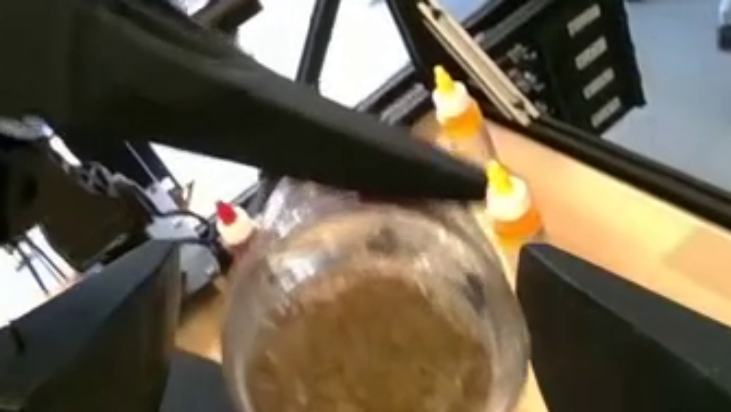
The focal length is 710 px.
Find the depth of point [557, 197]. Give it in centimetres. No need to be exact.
Looks like 60 centimetres.
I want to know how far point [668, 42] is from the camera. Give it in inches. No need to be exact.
78 inches or so.
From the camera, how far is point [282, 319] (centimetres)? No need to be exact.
Approximately 9 centimetres.
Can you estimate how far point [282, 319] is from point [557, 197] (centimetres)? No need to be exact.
Looks like 54 centimetres.
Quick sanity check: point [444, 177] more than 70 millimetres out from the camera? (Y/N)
Y.
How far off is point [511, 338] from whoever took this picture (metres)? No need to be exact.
About 0.09 metres from the camera.
